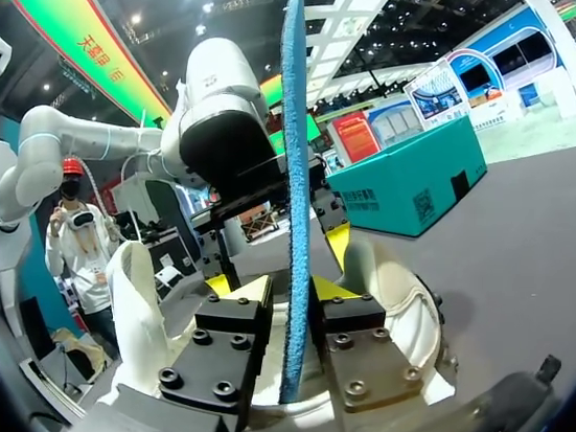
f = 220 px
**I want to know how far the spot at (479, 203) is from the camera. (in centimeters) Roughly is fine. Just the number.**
27

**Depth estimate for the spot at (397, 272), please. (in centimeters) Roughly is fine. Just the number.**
10

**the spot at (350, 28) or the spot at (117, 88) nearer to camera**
spot at (117, 88)

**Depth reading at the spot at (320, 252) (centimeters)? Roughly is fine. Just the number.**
49

